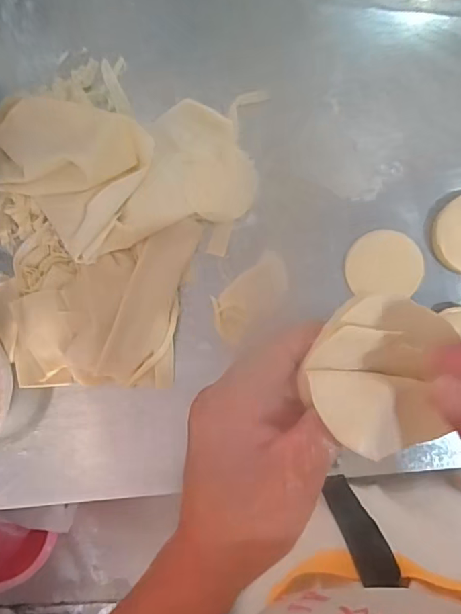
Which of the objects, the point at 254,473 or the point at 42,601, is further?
the point at 42,601

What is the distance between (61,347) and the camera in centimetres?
60.4

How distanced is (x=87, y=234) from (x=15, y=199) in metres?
0.112

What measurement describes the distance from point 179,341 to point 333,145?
11.38 inches

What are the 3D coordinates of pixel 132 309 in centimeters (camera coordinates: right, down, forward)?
(-11.2, 0.3, 58.4)

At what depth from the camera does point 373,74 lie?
0.609 metres

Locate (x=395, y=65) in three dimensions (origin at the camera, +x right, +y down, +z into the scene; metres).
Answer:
(0.187, -0.274, 0.609)

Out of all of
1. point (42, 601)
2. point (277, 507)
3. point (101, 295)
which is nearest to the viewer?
point (277, 507)

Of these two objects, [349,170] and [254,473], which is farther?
[349,170]

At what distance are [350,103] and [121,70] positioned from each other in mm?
276

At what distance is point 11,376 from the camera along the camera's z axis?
1.988 ft

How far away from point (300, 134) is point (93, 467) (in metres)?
0.478

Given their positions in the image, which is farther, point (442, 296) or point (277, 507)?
point (442, 296)

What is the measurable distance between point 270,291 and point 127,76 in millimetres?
312

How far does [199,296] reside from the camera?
2.005 ft

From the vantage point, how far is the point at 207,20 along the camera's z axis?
2.082 ft

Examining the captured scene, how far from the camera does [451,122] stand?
1.991 ft

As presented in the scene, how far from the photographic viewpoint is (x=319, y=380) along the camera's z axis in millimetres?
238

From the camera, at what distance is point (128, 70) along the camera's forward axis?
2.095 feet

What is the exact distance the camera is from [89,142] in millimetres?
577

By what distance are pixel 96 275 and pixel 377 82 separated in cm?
38.8

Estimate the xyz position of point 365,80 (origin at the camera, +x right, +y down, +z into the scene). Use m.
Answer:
(0.154, -0.258, 0.609)

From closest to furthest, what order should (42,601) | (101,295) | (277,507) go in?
(277,507) → (101,295) → (42,601)
